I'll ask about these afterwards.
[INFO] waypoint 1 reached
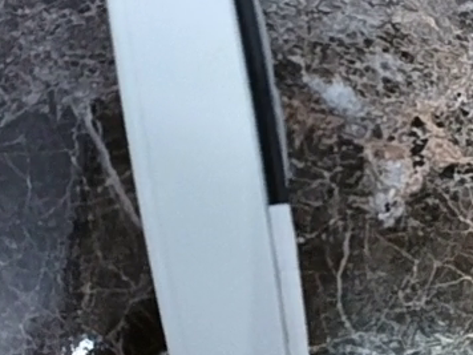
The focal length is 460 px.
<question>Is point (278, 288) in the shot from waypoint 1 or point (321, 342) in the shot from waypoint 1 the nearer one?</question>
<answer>point (278, 288) in the shot from waypoint 1</answer>
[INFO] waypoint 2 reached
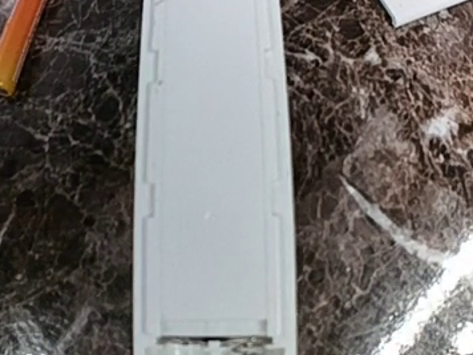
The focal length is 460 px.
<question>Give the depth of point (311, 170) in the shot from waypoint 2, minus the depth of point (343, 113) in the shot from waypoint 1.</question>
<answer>27 mm</answer>
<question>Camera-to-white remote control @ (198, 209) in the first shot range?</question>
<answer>72 mm</answer>
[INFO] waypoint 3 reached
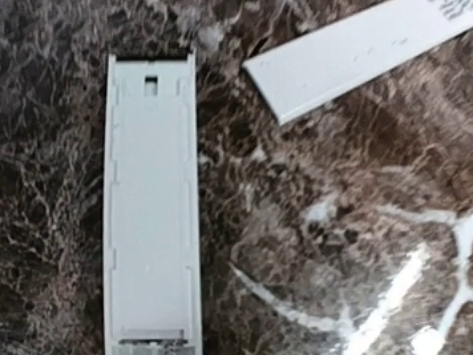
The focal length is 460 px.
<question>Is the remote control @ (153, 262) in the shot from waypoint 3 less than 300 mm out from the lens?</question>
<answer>yes</answer>
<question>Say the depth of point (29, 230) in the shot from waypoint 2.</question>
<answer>121 mm</answer>
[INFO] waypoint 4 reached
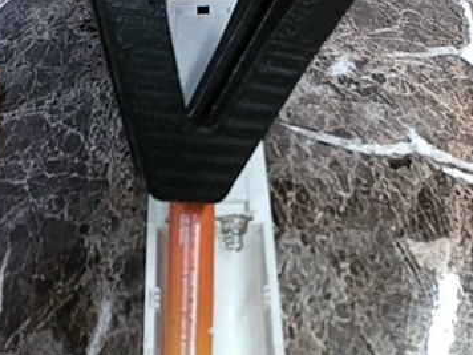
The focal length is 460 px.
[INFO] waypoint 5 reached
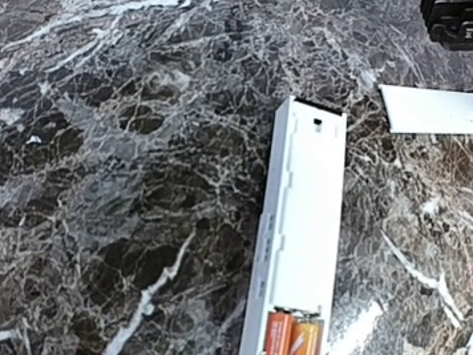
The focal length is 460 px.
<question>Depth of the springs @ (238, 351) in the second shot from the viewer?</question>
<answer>76 mm</answer>
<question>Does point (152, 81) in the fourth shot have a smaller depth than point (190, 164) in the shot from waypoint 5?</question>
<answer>yes</answer>
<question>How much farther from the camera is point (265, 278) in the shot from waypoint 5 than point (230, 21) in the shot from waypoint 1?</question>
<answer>105 mm</answer>
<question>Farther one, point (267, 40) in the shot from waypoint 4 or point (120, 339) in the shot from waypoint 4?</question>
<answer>point (120, 339) in the shot from waypoint 4</answer>
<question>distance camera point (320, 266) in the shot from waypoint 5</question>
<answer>178 mm</answer>
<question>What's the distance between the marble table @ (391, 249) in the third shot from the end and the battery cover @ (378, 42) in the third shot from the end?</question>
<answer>86 mm</answer>
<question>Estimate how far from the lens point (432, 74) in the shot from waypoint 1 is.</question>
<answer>103 mm</answer>
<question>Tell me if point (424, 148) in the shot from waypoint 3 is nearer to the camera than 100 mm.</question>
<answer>no</answer>
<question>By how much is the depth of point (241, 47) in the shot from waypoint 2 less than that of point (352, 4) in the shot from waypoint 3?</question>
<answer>105 mm</answer>
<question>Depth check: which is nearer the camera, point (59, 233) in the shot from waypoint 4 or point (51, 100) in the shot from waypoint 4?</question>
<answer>point (59, 233) in the shot from waypoint 4</answer>
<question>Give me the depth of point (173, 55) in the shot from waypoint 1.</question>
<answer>70 mm</answer>
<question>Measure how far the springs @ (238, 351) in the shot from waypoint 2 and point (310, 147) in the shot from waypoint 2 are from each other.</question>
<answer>70 mm</answer>
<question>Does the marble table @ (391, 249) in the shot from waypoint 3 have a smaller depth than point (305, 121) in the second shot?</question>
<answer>no</answer>
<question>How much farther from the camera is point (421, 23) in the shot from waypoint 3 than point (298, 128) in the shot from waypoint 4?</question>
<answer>39 mm</answer>
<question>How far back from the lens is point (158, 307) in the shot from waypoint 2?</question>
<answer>76 mm</answer>
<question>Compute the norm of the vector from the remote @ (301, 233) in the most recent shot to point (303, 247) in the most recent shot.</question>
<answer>6 mm</answer>
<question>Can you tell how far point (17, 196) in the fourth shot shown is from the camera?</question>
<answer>132 mm</answer>
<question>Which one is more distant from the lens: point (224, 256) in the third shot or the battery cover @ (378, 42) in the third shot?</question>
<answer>the battery cover @ (378, 42) in the third shot</answer>
